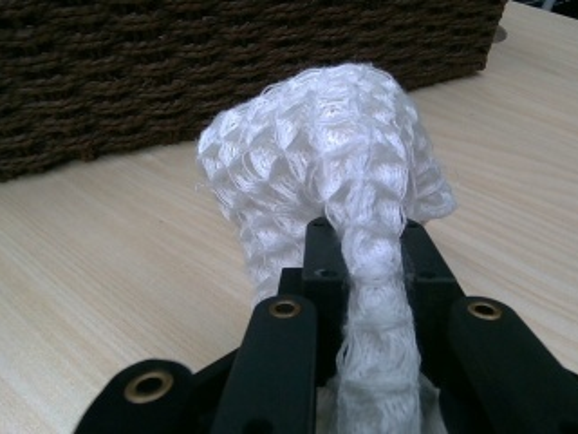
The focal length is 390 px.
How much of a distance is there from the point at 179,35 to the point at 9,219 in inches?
5.23

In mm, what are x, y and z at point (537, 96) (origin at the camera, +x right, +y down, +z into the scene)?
(190, -92, 283)

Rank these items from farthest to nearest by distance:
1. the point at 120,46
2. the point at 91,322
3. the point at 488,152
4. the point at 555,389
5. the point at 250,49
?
the point at 488,152, the point at 250,49, the point at 120,46, the point at 91,322, the point at 555,389

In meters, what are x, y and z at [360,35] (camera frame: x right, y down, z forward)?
(0.044, -0.112, 0.238)

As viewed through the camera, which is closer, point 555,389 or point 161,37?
point 555,389

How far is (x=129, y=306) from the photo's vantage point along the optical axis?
187 millimetres

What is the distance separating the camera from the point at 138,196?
22.9 centimetres

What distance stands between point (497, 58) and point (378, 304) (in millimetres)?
325

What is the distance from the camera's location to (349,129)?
0.313 ft

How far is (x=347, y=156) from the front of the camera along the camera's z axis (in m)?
0.09

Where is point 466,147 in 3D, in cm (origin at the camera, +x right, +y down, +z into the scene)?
(11.7, -4.6, 24.9)

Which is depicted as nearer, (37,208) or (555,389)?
(555,389)

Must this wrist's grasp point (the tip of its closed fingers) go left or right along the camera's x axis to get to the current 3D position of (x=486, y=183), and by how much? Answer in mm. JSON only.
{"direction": "right", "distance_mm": 102}

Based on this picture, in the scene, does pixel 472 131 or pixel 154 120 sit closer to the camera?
pixel 154 120

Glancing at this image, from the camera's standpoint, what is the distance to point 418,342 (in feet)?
0.25

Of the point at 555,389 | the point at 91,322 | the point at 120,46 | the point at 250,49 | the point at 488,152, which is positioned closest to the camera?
the point at 555,389

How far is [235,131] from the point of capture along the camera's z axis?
5.11 inches

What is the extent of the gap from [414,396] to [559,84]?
0.33m

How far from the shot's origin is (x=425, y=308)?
7.5 centimetres

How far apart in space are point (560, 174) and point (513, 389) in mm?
236

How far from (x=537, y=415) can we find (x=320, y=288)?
0.04 m

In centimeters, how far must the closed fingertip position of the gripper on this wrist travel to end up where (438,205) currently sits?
5.2

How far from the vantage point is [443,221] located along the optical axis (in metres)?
0.21

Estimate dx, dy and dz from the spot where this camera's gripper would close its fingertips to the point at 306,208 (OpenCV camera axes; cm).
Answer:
(-1.3, -0.9, 0.6)

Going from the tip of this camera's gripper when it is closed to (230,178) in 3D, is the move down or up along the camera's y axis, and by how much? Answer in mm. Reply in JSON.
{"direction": "up", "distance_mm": 19}

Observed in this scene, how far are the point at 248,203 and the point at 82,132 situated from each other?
0.482 feet

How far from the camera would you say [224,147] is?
0.428 ft
